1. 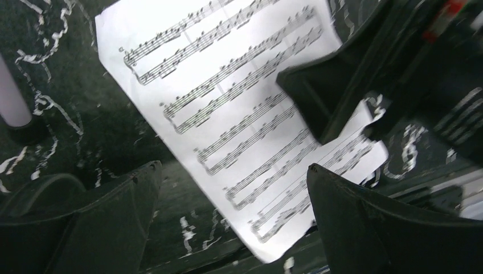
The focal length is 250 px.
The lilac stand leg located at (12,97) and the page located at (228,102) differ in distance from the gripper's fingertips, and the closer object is the page.
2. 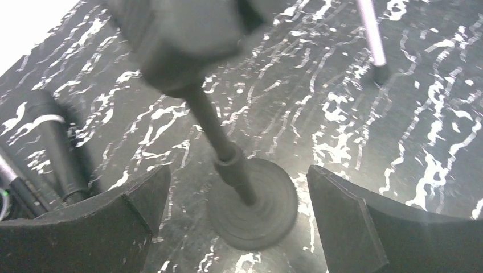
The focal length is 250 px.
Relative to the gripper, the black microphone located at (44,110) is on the left.
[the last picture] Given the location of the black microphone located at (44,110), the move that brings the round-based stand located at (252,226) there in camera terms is 0.33 m to the left, 0.15 m up and 0.10 m forward.
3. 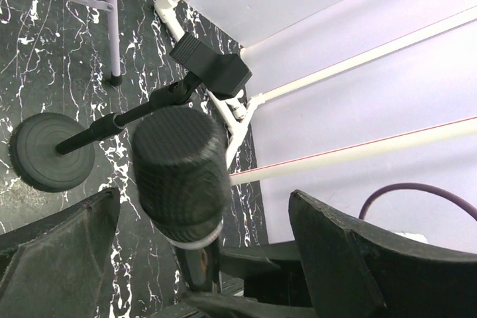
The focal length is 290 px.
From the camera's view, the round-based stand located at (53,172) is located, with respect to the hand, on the left.
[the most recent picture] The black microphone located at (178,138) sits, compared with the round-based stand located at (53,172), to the right in the photo.
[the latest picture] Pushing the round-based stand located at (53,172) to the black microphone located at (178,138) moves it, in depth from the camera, closer
